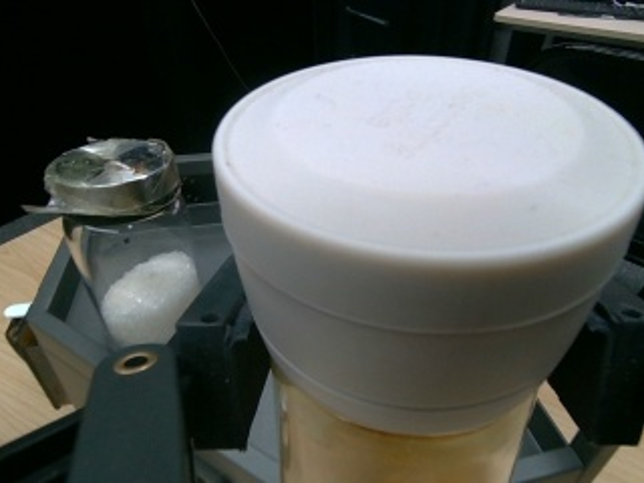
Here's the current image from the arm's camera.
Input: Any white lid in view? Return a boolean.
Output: true
